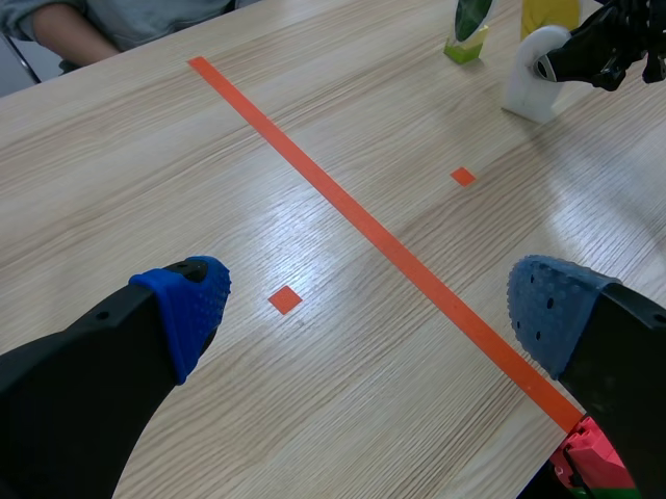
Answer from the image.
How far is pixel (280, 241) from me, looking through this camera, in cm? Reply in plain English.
Looking through the camera, pixel (280, 241) is about 36 cm away.
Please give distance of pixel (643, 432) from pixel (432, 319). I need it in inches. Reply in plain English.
The distance separating pixel (643, 432) and pixel (432, 319) is roughly 10 in.
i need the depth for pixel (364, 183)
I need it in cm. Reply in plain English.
Pixel (364, 183) sits 39 cm from the camera.
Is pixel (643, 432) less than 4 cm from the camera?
no
